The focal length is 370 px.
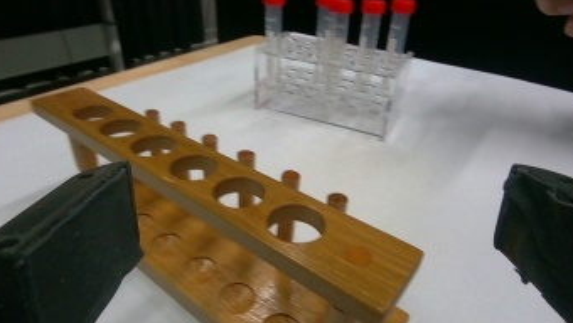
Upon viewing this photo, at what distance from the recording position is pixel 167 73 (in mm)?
524

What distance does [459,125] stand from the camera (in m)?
0.415

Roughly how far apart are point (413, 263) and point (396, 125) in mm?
305

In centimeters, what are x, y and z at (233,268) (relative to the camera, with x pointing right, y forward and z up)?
(-3.1, 21.1, -6.2)

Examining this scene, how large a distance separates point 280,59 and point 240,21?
125.1 cm

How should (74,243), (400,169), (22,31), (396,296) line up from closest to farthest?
(74,243), (396,296), (400,169), (22,31)

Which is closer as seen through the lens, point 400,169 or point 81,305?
point 81,305

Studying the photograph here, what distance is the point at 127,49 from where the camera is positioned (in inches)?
91.65

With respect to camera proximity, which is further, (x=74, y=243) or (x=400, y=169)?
(x=400, y=169)

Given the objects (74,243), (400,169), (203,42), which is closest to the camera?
(74,243)

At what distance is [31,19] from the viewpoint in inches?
68.24

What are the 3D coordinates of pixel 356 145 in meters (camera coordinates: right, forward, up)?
(0.070, 0.370, 0.016)

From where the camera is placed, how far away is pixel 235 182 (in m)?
0.167

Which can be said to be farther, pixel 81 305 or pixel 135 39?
pixel 135 39

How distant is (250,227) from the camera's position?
13.7cm

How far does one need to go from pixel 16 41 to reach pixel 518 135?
1808 mm

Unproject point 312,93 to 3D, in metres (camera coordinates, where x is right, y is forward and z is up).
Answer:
(0.028, 0.397, 0.074)

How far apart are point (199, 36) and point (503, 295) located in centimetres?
286.0

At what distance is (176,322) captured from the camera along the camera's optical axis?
197 millimetres

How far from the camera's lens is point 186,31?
2647mm

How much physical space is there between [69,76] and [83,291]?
2419 millimetres

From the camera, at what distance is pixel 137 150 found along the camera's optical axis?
0.190 m

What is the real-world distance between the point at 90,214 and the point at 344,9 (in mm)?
327
